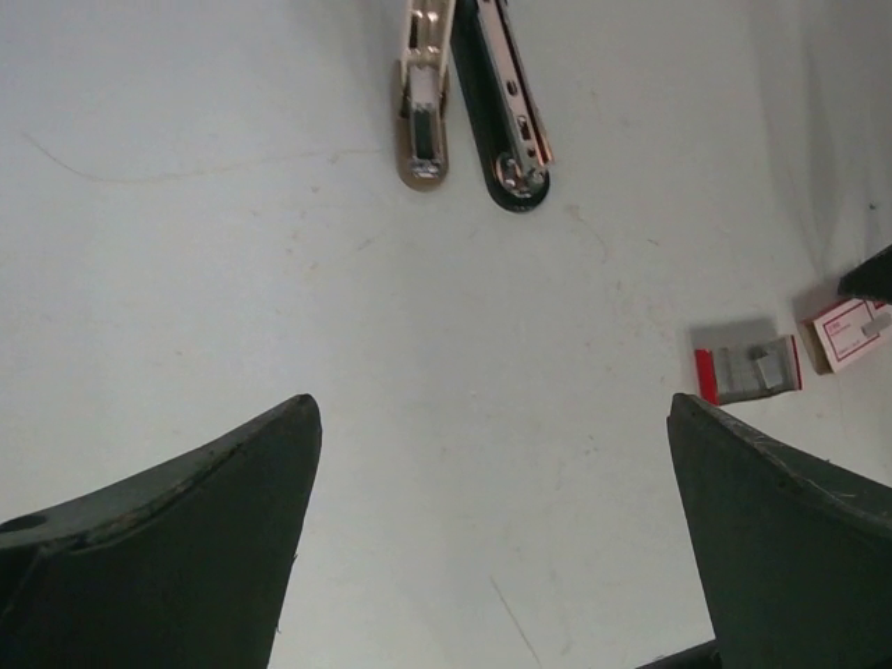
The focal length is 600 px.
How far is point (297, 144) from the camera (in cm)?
31.0
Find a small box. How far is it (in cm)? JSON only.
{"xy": [855, 326], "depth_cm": 40.2}
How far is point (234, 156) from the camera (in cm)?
30.0
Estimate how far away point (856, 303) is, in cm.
40.5
